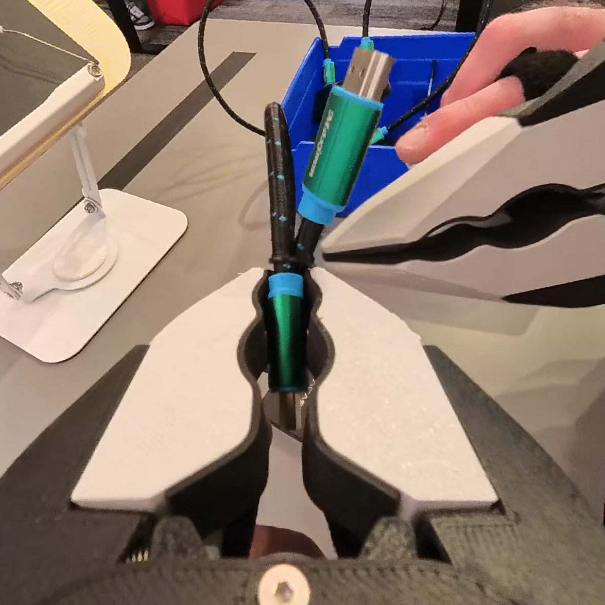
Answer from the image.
* **point 149,529 distance to camera (cm):** 6.0
* **depth of point 473,188 (cm):** 12.3
* **direct distance point 586,174–point 223,497 (cm):** 13.7
* **z offset point 586,174 from point 112,446 (cm):** 6.1
* **point 103,295 depth from viewpoint (cm):** 44.1
* **point 67,555 depth (cm):** 5.5
* **point 149,529 to point 103,295 straight line (cm):** 43.0
